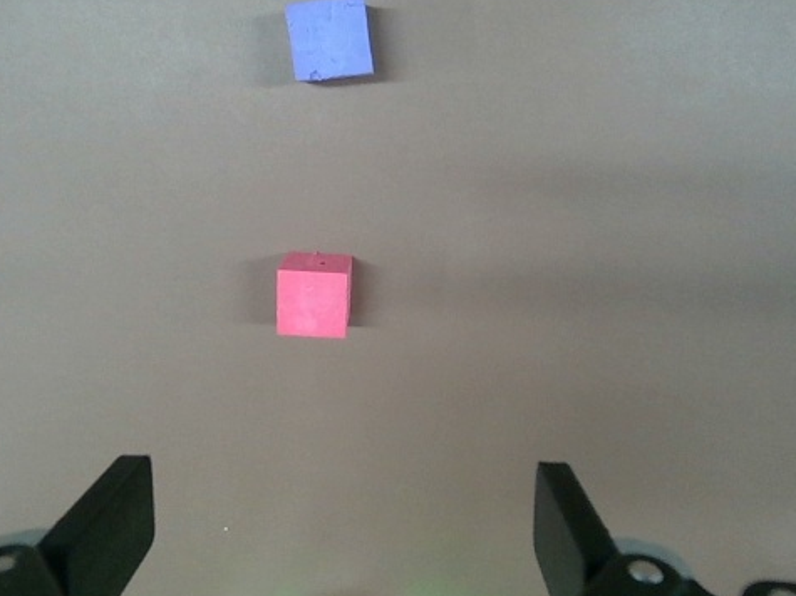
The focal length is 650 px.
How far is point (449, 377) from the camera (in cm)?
63.4
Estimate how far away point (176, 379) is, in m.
0.64
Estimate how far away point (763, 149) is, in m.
0.58
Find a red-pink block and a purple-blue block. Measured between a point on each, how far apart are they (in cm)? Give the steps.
Red-pink block: at (310, 278), depth: about 55.2 cm
Purple-blue block: at (325, 27), depth: about 50.1 cm
Difference in the image plane: about 19.7 cm
Depth difference = 55.2 - 50.1 = 5.1 cm
Total distance = sqrt(difference in the image plane^2 + depth difference^2) = sqrt(19.7^2 + 5.1^2) = 20.3 cm
